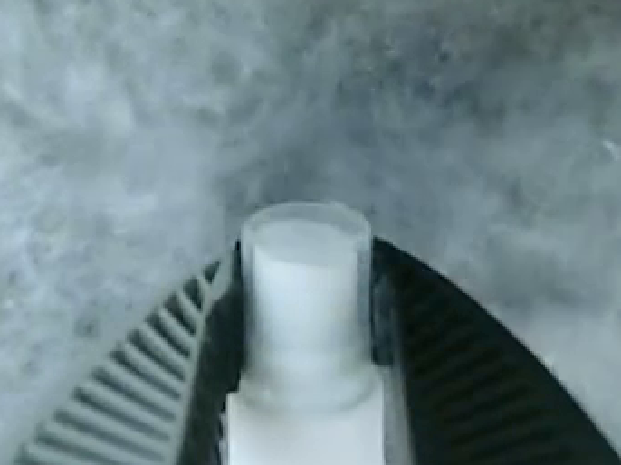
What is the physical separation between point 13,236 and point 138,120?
0.097 feet

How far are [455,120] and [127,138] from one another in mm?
52

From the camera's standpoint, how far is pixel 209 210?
13.4cm

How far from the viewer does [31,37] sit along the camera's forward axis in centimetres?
12.3

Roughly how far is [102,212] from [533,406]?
2.96 inches

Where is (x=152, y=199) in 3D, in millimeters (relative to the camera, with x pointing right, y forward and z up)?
(-25, 134, 5)

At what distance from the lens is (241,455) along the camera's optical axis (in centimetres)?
13.0

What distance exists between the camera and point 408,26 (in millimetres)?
121

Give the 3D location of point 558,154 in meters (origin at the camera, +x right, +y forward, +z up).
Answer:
(0.040, 0.129, 0.012)

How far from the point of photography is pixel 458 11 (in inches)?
4.74

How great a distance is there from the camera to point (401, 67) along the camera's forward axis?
0.407 feet

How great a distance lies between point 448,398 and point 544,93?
0.175 feet

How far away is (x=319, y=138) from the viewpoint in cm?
12.9

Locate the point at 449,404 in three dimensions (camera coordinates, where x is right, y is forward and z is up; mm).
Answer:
(16, 97, -20)

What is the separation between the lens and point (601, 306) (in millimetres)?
139

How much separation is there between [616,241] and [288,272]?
57 millimetres

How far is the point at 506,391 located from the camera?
0.10 metres

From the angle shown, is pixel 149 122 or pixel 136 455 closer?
pixel 136 455

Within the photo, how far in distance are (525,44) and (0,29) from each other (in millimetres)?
79

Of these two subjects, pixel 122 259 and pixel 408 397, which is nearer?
pixel 408 397
